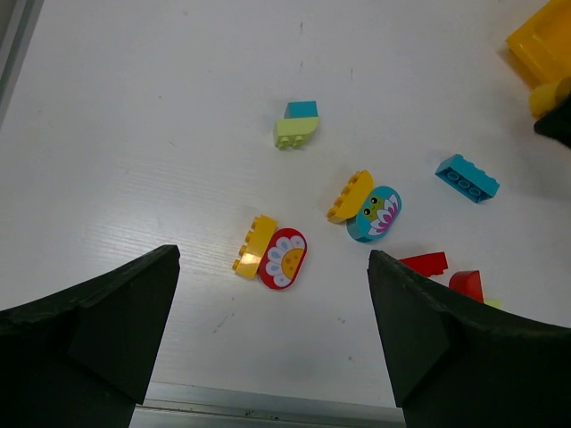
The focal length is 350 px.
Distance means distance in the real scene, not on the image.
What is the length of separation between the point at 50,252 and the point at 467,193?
469 mm

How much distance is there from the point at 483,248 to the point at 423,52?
0.264 meters

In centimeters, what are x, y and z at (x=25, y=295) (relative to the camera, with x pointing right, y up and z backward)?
(-25.4, -7.7, -33.8)

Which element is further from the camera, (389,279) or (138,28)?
(138,28)

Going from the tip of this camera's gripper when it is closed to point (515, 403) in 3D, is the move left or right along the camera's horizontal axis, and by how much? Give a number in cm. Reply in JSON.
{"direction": "right", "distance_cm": 4.4}

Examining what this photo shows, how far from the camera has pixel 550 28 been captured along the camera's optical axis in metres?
0.491

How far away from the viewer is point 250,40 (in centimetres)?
42.5

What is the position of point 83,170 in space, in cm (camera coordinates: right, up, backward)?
(-21.4, 4.9, -36.8)

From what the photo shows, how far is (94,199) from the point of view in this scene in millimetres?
364

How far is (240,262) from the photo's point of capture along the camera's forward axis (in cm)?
34.4

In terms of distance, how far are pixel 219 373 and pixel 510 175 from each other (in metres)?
0.421

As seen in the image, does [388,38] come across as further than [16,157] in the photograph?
Yes

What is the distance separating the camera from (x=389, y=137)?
0.427m

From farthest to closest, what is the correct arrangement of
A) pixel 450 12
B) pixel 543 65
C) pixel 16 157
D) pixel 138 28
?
pixel 450 12 > pixel 543 65 > pixel 138 28 > pixel 16 157

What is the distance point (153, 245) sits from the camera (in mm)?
364

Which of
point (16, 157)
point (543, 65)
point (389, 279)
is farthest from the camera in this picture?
point (543, 65)

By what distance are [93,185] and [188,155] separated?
103 millimetres

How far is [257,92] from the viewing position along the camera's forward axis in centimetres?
41.3

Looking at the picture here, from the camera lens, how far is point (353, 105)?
0.428 metres

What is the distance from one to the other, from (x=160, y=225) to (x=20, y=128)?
180 millimetres

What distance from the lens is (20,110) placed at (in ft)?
1.216

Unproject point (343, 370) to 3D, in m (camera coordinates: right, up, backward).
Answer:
(0.061, -0.162, -0.368)

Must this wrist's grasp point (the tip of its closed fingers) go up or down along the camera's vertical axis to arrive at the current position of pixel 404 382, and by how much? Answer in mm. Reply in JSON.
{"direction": "down", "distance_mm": 32}

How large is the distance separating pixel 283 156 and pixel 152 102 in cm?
16.0

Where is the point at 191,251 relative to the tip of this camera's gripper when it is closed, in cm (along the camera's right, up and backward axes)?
(-9.3, -2.0, -21.9)

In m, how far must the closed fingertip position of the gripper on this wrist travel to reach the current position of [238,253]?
0.230

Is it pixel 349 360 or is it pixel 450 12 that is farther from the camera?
pixel 450 12
